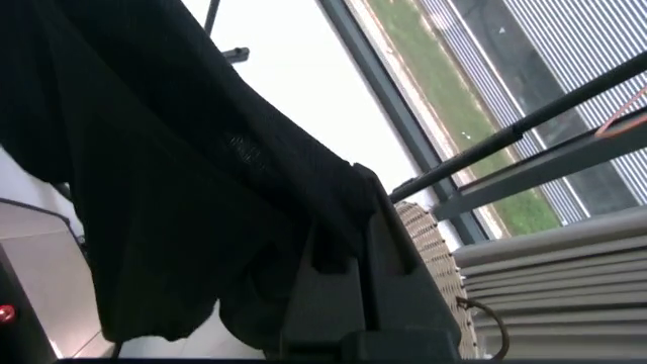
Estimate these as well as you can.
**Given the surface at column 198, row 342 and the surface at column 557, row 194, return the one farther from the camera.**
surface at column 557, row 194

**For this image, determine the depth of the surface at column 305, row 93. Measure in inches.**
50.5

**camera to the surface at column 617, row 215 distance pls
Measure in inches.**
35.8

